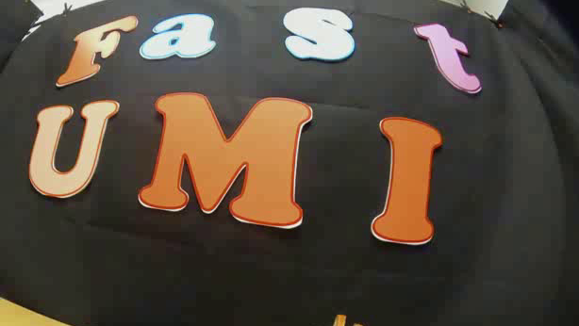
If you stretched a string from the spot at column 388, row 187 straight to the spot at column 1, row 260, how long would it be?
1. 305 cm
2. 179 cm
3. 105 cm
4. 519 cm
3.
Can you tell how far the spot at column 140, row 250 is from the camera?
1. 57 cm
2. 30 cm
1.
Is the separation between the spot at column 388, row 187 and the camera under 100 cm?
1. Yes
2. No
1.
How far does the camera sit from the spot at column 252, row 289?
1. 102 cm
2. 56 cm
2.
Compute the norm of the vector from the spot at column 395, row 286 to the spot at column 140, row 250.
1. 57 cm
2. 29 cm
1.
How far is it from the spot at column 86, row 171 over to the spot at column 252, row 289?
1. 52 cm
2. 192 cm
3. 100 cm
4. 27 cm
1.
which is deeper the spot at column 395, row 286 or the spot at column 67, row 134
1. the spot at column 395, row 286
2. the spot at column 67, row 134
2.
